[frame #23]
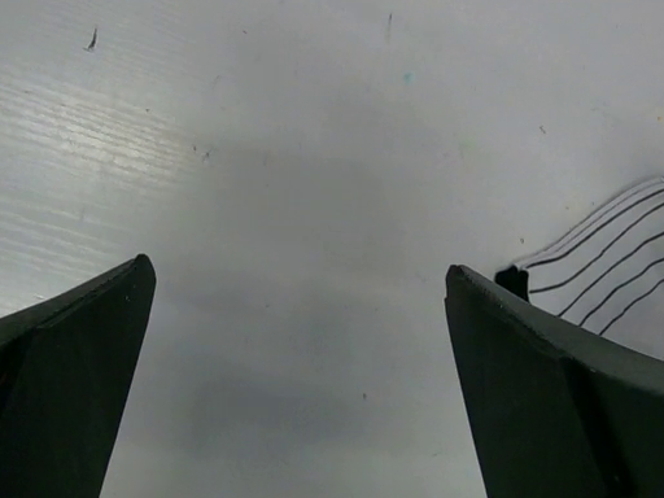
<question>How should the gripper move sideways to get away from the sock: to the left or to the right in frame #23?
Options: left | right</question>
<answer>left</answer>
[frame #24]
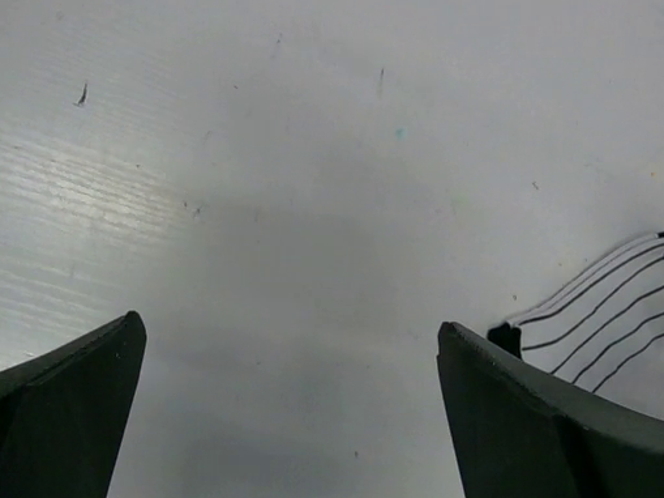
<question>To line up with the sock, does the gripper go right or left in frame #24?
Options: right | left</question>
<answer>right</answer>
